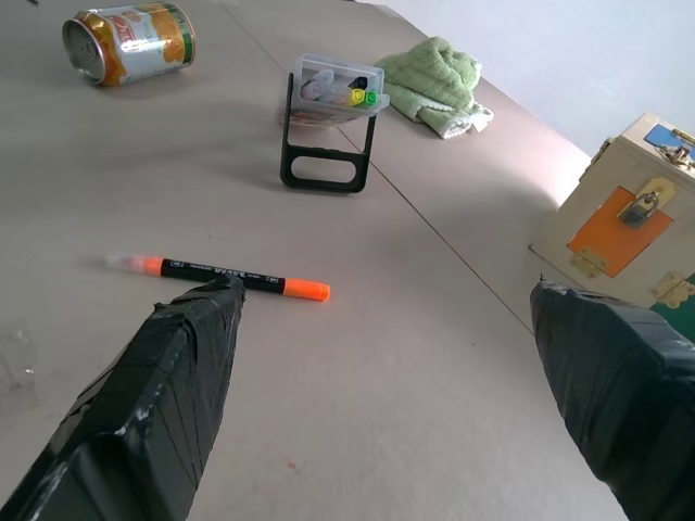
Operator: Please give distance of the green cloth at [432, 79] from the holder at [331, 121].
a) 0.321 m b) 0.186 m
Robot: b
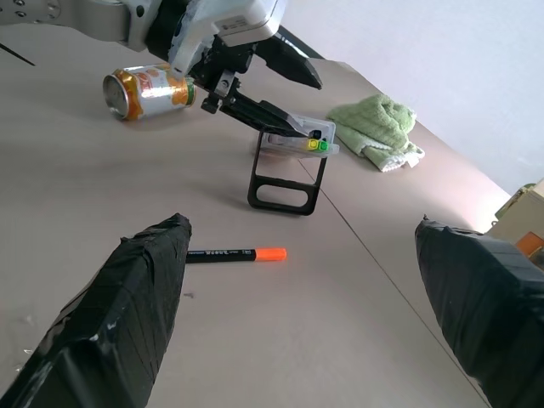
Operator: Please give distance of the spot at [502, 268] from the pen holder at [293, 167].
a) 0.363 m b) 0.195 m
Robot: a
